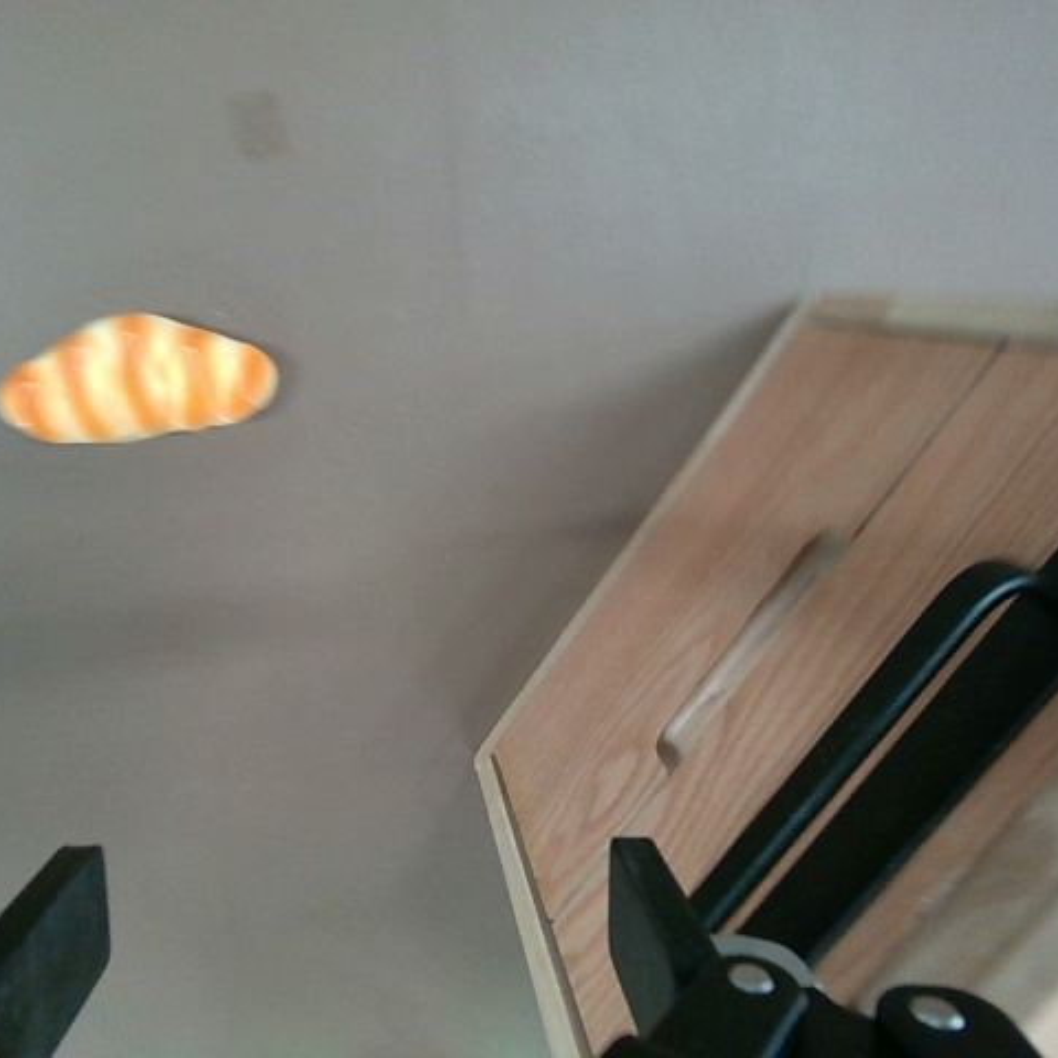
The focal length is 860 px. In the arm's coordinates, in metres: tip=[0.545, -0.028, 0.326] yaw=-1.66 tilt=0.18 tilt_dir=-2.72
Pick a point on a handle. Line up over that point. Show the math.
Handle: pixel (942, 708)
Spot straight below the gripper: (338, 451)
Gap right in the picture ~ 0.178 m
Gap up in the picture ~ -0.030 m
Picture right, in the arm's axes = (cos(yaw), sin(yaw)) = (cos(-1.66), sin(-1.66)) = (-0.089, -0.996)
Picture up, in the arm's axes = (-sin(yaw), cos(yaw)) = (0.996, -0.089)
Move = gap right * picture right + gap up * picture up = 0.178 * (-0.089, -0.996) + (-0.030) * (0.996, -0.089) = (-0.046, -0.175) m
New position = tip + move = (0.545, -0.028) + (-0.046, -0.175) = (0.499, -0.203) m
Length of the move = sqrt((-0.046)**2 + (-0.175)**2) = 0.181 m
Lined up before the move (within 0.02 m)? 0.181 >= 0.02, so no
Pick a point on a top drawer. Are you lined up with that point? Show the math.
Top drawer: pixel (942, 662)
Spot straight below the gripper: (338, 451)
Gap right in the picture ~ 0.173 m
Gap up in the picture ~ -0.013 m
Picture right, in the arm's axes = (cos(yaw), sin(yaw)) = (cos(-1.66), sin(-1.66)) = (-0.089, -0.996)
Picture up, in the arm's axes = (-sin(yaw), cos(yaw)) = (0.996, -0.089)
Move = gap right * picture right + gap up * picture up = 0.173 * (-0.089, -0.996) + (-0.013) * (0.996, -0.089) = (-0.028, -0.171) m
New position = tip + move = (0.545, -0.028) + (-0.028, -0.171) = (0.517, -0.199) m
Length of the move = sqrt((-0.028)**2 + (-0.171)**2) = 0.173 m
Lined up (within 0.02 m)? 0.173 >= 0.02, so no
